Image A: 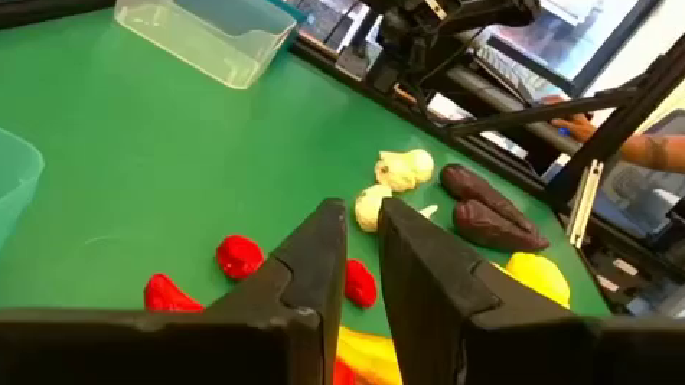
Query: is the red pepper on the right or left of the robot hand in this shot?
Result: left
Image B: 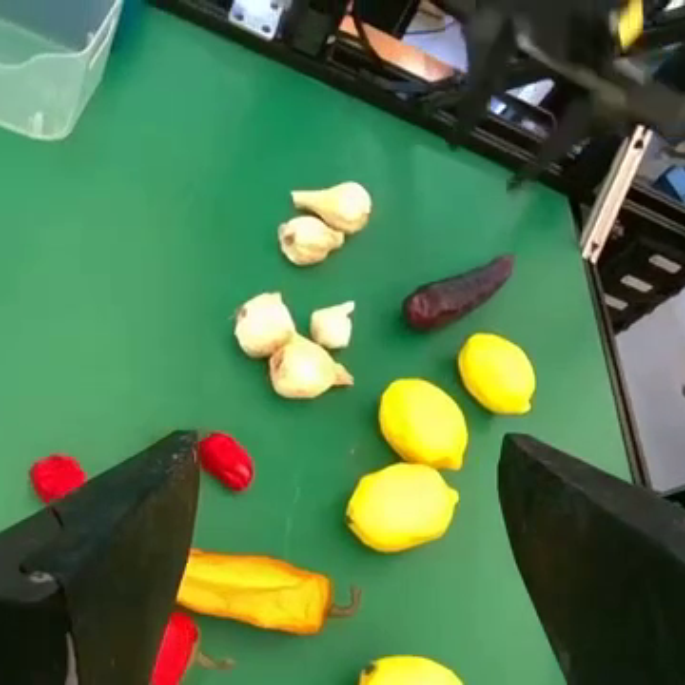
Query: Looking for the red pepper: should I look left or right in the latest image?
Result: left
